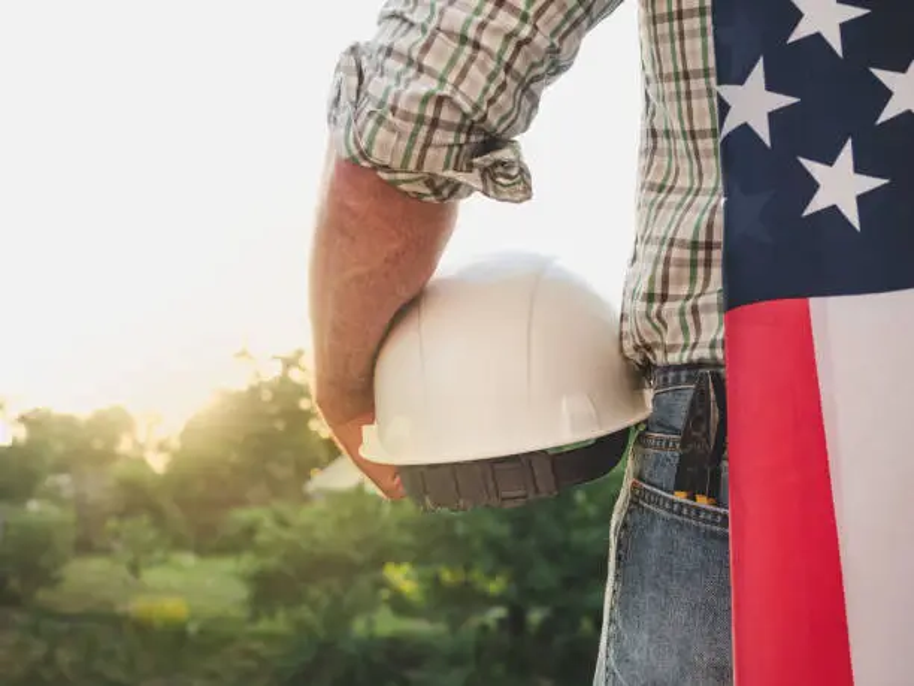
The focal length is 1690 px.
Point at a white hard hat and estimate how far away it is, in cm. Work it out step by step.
Position in the image: (502, 384)
Edge pixels: (362, 447), (616, 337)
Apparent size = √((616 - 362)² + (447 - 337)²) = 277 px
Physical size ≈ 22.6 cm
Distance from the camera = focal length × physical size / apparent size = 1690 × 22.6 / 277 = 137.9 cm
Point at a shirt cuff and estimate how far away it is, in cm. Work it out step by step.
Position in the image: (418, 142)
Edge pixels: (330, 94), (529, 198)
Apparent size = √((529 - 330)² + (198 - 94)²) = 225 px
Physical size ≈ 17.3 cm
Distance from the camera = focal length × physical size / apparent size = 1690 × 17.3 / 225 = 129.9 cm
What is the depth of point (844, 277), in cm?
112.8
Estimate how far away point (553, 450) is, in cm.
138.0
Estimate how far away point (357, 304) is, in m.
1.41
